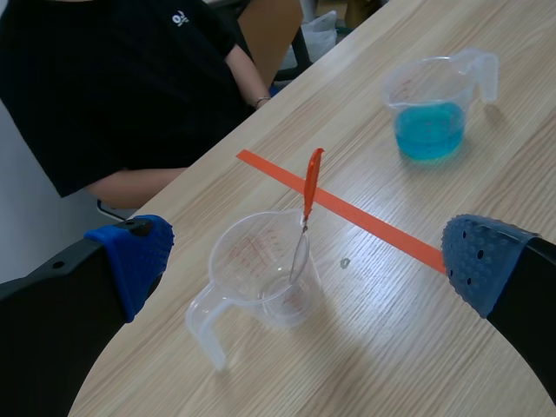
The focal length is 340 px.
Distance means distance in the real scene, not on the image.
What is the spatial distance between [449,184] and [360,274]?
14.4 centimetres

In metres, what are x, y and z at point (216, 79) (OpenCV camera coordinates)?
(-0.139, -0.299, 0.747)

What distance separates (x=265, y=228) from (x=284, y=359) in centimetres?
12.2

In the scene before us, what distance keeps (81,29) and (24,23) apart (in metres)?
0.084

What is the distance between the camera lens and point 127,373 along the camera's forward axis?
1.185ft

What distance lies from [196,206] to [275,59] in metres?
1.171

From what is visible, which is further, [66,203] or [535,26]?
[66,203]

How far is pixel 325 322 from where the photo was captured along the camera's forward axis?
324mm

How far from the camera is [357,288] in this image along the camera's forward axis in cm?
33.5

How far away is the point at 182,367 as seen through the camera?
34.5 centimetres

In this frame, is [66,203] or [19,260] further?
[66,203]

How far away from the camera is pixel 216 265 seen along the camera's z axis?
30.7 centimetres

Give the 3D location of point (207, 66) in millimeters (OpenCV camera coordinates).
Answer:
(-157, -322, 732)

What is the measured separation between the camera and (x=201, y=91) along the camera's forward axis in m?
0.725

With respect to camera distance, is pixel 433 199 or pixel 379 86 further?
pixel 379 86

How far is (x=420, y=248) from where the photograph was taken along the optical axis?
339 millimetres

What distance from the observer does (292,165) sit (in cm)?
48.4
